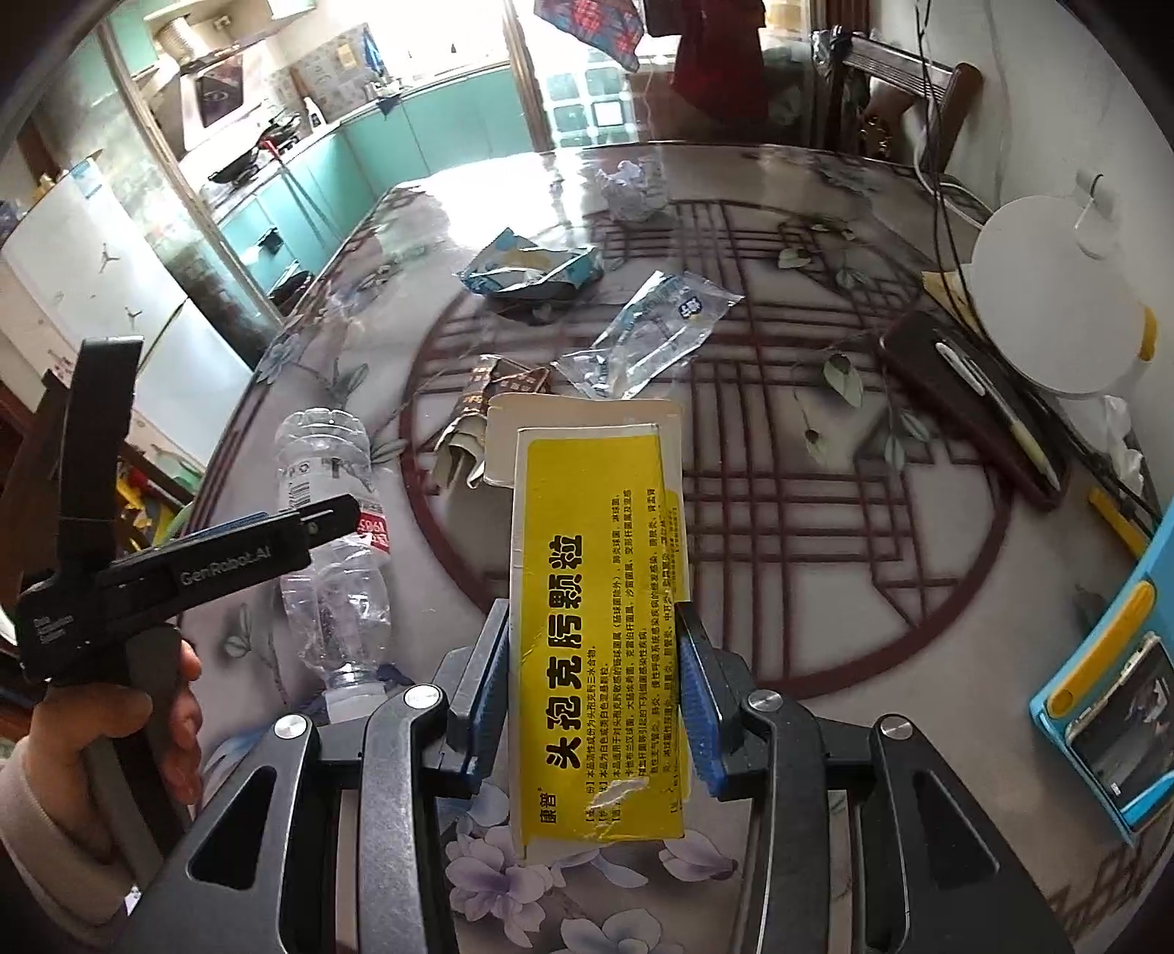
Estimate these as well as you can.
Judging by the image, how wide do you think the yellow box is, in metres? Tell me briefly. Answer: I'd put it at 0.038 m.
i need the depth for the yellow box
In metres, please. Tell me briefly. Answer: About 0.102 m from the camera.
